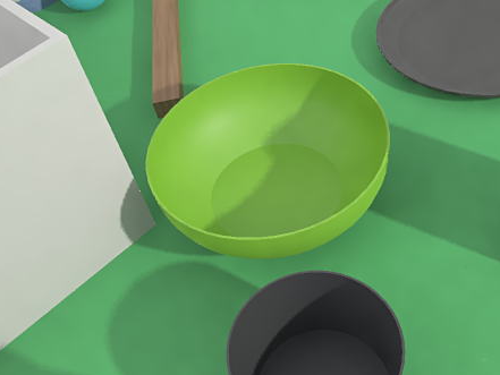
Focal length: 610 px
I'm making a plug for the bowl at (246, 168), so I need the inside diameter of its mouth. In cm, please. about 15 centimetres
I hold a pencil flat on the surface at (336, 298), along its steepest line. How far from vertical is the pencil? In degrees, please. about 5°
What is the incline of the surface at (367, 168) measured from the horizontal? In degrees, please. about 47°
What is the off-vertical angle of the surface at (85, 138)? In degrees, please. about 0°
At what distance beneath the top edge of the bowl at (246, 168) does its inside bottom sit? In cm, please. about 5 centimetres
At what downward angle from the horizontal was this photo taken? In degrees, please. about 48°
